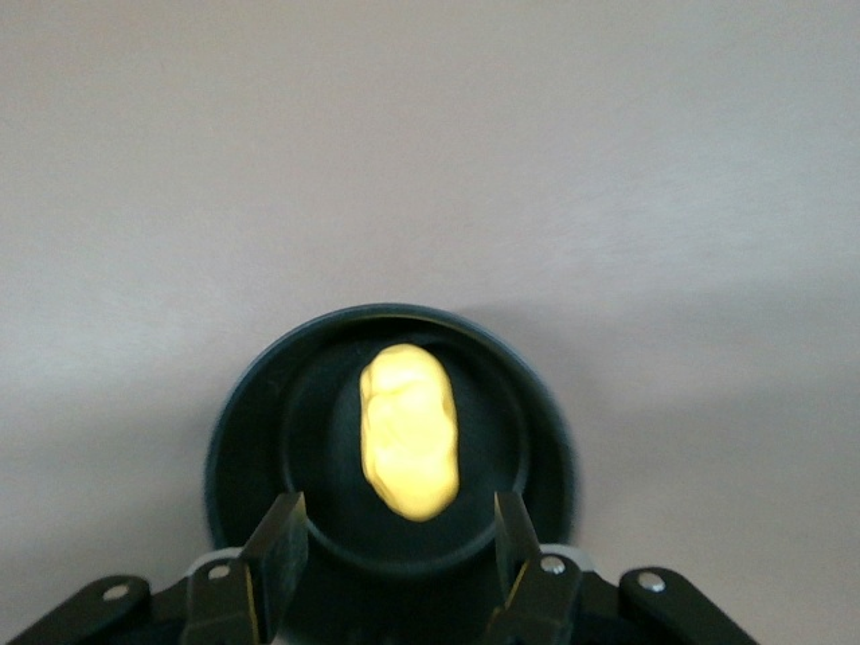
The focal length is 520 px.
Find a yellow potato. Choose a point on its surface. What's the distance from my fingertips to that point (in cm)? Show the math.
Where the fingertips would meet: at (398, 514), depth ~ 16.4 cm
Yellow potato: at (407, 395), depth ~ 26.8 cm
Ahead = object depth - fingertip depth = 26.8 - 16.4 = 10.4 cm
Right of the fingertips ~ -0.2 cm
Down from the fingertips ~ -2.3 cm
Straight-line distance = sqrt(ahead**2 + right**2 + down**2) = sqrt(10.4**2 + (-0.2)**2 + (-2.3)**2) = 10.7 cm
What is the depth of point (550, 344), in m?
0.321
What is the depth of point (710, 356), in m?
0.318
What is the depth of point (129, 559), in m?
0.330
